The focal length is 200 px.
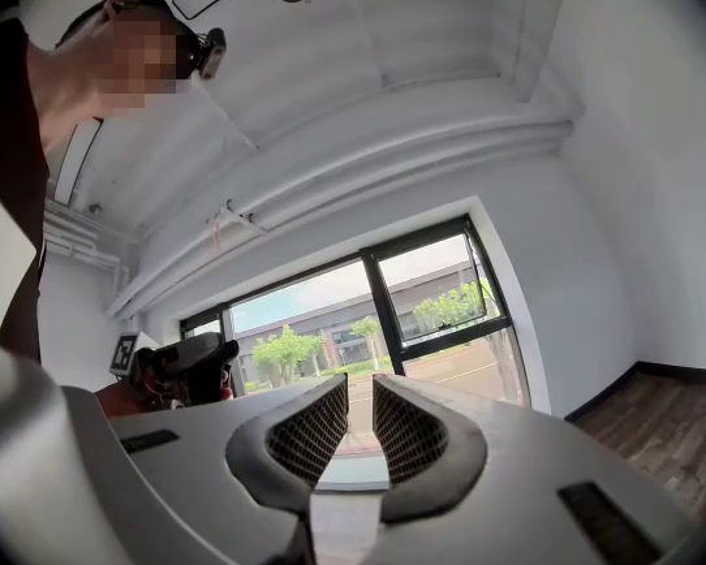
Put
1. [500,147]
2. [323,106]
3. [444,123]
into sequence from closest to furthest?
[444,123]
[500,147]
[323,106]

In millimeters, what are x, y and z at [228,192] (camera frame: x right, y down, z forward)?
(-1248, -896, 1676)

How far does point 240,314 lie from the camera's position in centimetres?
191.6

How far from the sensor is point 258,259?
152.2 centimetres

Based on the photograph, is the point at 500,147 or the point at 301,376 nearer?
the point at 500,147

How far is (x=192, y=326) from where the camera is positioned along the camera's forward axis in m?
2.019

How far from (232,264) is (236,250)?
18.4 cm

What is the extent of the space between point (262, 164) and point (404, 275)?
65.79 inches

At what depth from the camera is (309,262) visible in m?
1.541

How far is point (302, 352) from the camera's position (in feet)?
5.463

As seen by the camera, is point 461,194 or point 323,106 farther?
point 323,106

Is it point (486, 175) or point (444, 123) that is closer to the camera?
point (444, 123)

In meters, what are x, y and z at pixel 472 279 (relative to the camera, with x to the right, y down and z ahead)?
(0.937, -0.022, 1.403)

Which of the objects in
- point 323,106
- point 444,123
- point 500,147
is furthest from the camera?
point 323,106

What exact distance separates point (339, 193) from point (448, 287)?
1.064 metres

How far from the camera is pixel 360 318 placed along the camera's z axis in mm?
1563

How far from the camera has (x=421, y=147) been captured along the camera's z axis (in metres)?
0.982

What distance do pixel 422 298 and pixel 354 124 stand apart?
1.612m

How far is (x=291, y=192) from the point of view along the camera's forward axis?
3.685ft

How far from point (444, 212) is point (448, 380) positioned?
1269mm

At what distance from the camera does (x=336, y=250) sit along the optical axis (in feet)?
4.825

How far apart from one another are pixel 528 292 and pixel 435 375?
88.5 cm

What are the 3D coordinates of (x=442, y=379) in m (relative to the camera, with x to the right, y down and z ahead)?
(0.680, 0.750, 1.347)
